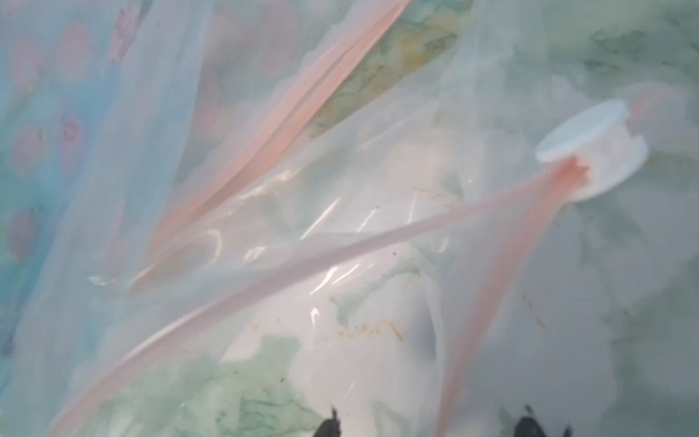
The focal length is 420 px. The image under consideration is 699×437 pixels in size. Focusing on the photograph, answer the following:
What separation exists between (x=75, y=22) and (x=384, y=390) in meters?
0.227

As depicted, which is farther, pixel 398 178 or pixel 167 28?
pixel 167 28

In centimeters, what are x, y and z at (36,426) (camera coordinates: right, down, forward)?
(-14.4, 9.0, 22.4)

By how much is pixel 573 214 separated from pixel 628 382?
0.134 feet

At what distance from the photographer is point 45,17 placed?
0.245m

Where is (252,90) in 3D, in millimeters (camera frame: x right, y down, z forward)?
(-35, -46, 164)

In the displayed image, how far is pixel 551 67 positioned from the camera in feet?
0.351

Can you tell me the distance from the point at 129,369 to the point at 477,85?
0.577ft

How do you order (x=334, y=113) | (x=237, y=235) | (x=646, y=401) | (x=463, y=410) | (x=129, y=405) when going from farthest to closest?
(x=129, y=405) → (x=237, y=235) → (x=334, y=113) → (x=463, y=410) → (x=646, y=401)

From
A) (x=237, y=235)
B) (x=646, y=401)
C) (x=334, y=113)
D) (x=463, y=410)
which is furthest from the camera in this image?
(x=237, y=235)

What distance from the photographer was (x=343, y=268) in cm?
13.9

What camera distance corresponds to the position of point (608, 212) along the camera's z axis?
0.098 m

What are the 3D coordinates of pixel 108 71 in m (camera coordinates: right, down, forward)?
(-0.110, -0.064, 0.212)

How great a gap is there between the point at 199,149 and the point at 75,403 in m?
0.124

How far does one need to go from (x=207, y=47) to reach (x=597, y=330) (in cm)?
17.1

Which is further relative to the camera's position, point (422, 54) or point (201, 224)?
point (201, 224)

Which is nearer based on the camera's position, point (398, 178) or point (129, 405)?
point (398, 178)

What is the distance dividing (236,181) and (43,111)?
140 mm

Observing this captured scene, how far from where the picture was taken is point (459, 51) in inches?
4.78

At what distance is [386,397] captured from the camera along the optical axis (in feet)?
0.422

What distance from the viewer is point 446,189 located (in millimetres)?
121

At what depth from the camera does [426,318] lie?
4.84 inches

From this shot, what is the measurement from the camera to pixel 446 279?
12.0 cm
